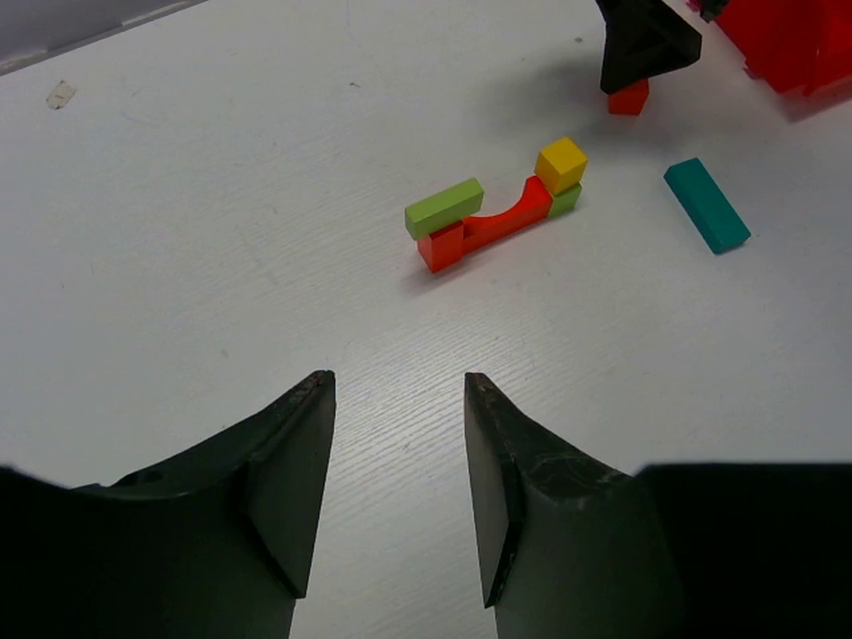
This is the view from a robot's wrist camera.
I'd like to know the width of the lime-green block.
2.2 cm

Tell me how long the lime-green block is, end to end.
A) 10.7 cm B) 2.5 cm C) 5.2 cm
C)

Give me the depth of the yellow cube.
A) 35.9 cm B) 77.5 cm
A)

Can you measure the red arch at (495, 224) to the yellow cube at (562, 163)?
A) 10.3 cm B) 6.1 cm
B)

